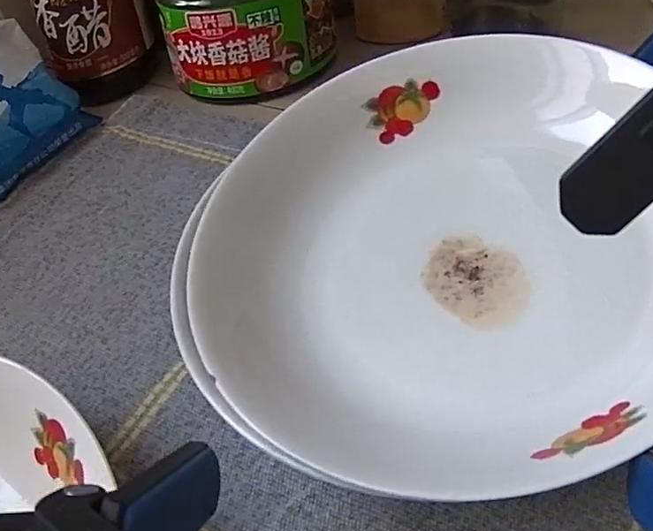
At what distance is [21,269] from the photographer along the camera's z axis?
0.271 m

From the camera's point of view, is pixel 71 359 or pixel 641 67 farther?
pixel 71 359

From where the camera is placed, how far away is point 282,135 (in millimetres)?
226

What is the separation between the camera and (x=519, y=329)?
0.187 meters

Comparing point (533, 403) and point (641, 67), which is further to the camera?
point (641, 67)

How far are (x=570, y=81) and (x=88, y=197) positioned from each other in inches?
8.59

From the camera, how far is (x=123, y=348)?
9.13 inches

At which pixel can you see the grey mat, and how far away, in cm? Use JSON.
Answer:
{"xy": [16, 249], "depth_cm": 28.1}

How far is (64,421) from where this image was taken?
176mm

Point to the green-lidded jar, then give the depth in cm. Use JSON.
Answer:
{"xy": [242, 4], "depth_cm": 30.0}

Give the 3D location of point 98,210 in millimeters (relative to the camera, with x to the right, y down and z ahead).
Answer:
(-105, -25, 290)

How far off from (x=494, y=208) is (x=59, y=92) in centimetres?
23.6

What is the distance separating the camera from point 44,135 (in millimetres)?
313

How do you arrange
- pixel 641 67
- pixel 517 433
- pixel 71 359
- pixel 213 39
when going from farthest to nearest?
pixel 213 39, pixel 71 359, pixel 641 67, pixel 517 433

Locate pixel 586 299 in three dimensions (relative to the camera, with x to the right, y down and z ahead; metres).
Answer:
(0.078, 0.010, 0.189)

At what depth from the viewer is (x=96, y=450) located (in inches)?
6.49

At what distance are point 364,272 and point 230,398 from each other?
7.0cm

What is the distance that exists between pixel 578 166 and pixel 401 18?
0.256 meters

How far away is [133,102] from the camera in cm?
35.4
